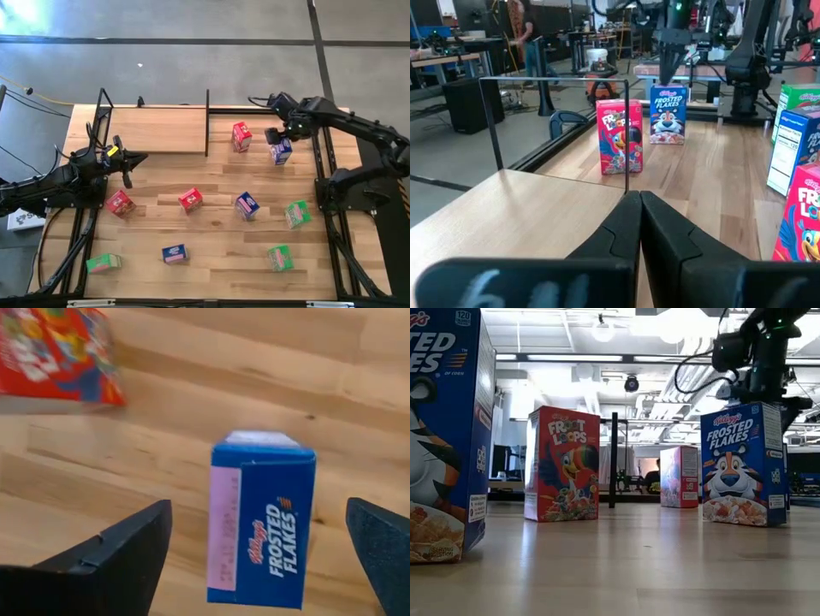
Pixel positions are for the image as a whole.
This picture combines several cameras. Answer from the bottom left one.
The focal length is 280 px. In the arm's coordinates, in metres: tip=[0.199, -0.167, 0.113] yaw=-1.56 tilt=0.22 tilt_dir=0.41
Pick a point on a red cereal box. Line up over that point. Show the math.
Red cereal box: pixel (36, 354)
Where the gripper would land: (263, 504)
Gap right in the picture ≈ -0.111 m
Gap up in the picture ≈ 0.066 m
Picture right, in the arm's axes = (cos(yaw), sin(yaw)) = (cos(-1.56), sin(-1.56)) = (0.011, -1.000)
Picture up, in the arm's axes = (-sin(yaw), cos(yaw)) = (1.000, 0.011)
Move = gap right × picture right + gap up × picture up = -0.111 × (0.011, -1.000) + 0.066 × (1.000, 0.011) = (0.065, 0.112) m
Goal = tip + move = (0.199, -0.167) + (0.065, 0.112) = (0.264, -0.055) m
Length of the move = √(0.065² + 0.112²) = 0.129 m
Lined up before moving (within 0.02 m)? 0.129 ≥ 0.02, so no
